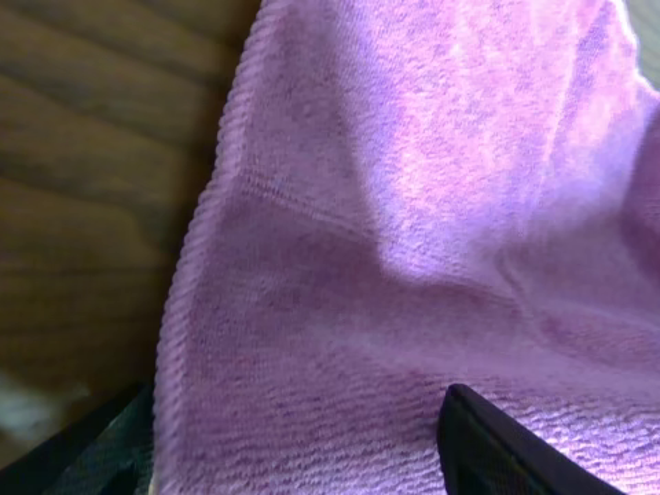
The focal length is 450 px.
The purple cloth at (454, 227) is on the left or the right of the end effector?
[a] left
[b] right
[b] right
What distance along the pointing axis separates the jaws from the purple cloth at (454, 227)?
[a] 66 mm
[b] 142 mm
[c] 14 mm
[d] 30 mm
[a] 66 mm
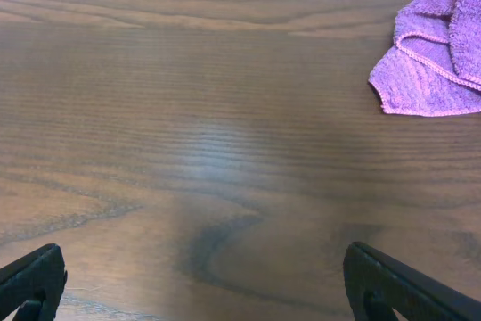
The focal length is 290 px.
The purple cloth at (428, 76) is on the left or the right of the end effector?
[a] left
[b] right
[b] right
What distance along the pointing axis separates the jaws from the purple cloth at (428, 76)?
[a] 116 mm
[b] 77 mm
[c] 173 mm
[c] 173 mm
